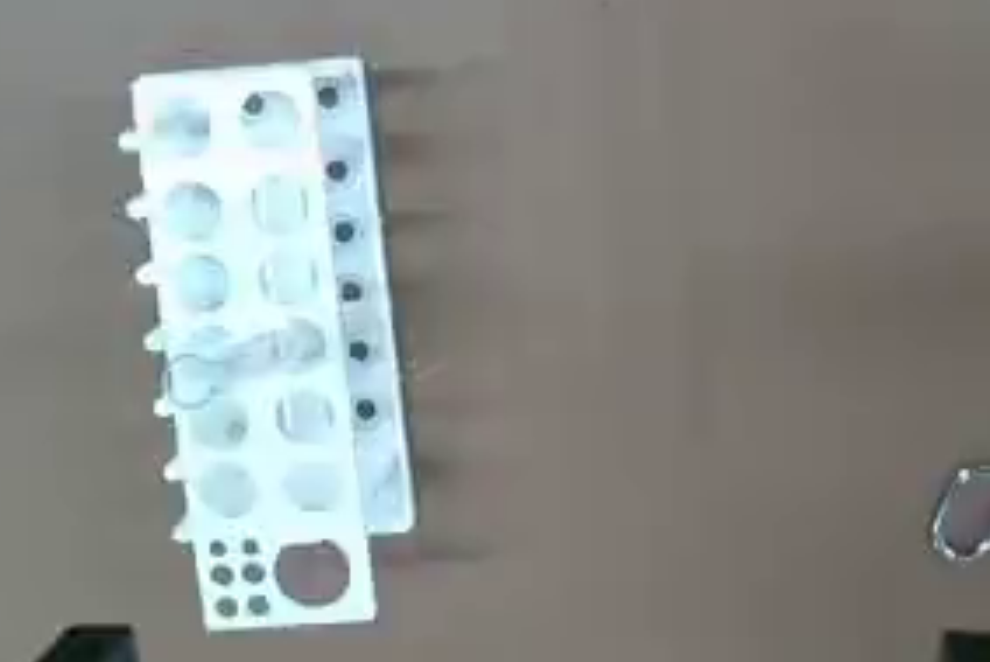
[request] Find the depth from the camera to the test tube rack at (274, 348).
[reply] 52.9 cm
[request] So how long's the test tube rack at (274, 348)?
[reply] 22.4 cm
